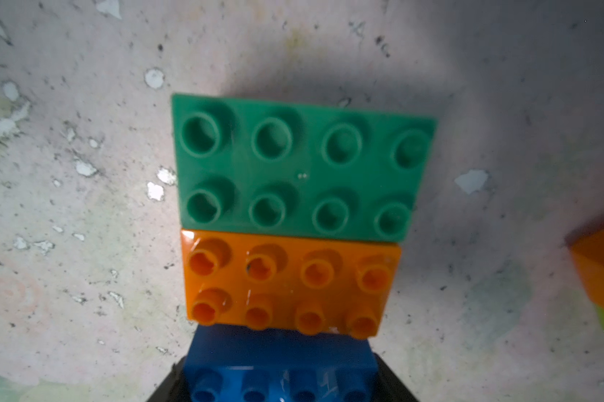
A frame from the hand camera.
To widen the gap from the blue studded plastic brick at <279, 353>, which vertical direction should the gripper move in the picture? Down.
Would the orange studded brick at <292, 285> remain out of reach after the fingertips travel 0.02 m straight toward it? Yes.
